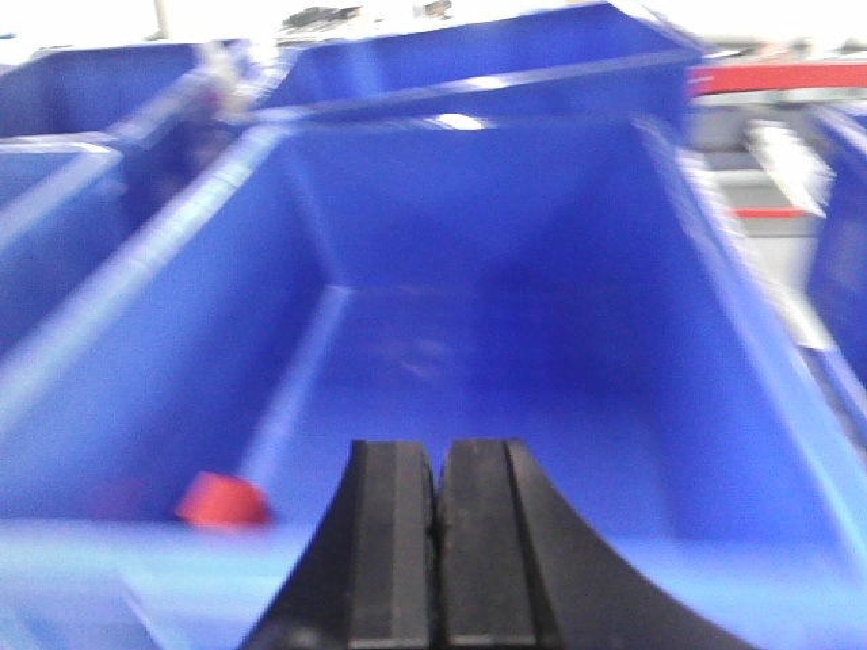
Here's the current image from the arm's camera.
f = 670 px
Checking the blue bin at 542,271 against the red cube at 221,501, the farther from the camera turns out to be the blue bin.
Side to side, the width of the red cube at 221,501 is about 3 centimetres.
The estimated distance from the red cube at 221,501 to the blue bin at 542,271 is 38 centimetres.
